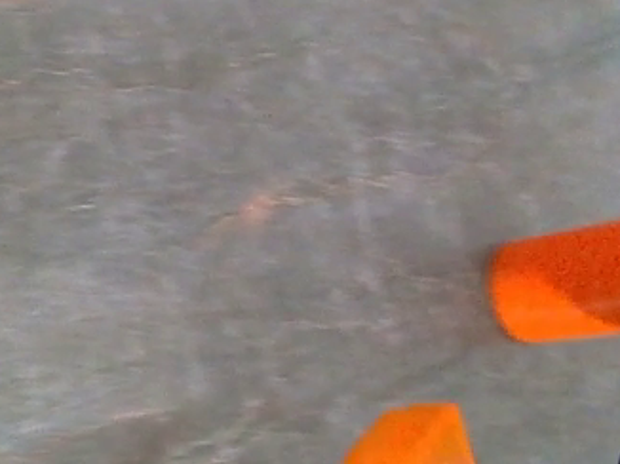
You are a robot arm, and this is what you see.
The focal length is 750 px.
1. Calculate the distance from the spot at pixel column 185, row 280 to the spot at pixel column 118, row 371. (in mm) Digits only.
41
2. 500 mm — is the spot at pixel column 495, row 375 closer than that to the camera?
yes
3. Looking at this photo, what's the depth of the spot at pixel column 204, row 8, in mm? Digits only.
287
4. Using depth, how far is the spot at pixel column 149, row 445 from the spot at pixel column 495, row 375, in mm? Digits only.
201
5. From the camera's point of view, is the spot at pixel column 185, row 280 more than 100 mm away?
yes
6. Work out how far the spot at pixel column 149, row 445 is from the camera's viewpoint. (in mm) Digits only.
233
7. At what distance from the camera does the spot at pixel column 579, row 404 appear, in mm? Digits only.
428
